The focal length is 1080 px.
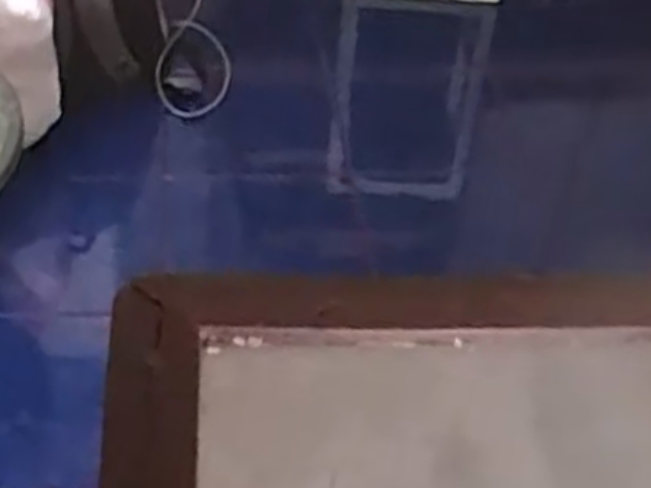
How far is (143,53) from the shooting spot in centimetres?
184.3

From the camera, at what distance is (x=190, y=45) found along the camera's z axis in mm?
1920

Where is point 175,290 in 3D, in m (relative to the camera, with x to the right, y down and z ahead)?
(-0.068, 0.021, 0.487)

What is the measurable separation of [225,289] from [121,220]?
5.154 feet

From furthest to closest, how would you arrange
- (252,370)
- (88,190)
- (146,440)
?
(88,190)
(252,370)
(146,440)

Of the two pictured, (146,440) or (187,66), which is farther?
(187,66)

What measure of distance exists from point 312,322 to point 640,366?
0.466 feet

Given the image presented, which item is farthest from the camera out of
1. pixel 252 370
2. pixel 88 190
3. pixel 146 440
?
pixel 88 190

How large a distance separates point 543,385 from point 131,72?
4.909 feet

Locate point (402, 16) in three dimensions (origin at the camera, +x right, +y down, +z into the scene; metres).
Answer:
(0.162, -0.485, 2.349)

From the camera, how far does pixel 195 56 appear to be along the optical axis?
193.7 cm

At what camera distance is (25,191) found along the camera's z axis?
1.994 metres

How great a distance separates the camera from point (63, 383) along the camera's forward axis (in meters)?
1.878

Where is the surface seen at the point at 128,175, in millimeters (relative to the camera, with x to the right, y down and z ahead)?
(-328, -114, 1785)

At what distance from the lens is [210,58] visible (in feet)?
6.296

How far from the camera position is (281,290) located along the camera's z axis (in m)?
0.486

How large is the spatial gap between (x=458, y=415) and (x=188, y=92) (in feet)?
5.303

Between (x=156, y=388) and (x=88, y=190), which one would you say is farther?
(x=88, y=190)

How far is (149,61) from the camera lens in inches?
73.11

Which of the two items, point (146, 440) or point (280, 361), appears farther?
point (280, 361)

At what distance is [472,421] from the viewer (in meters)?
0.461

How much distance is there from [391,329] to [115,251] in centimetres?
168.1

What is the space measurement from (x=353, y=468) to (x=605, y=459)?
10.3 centimetres
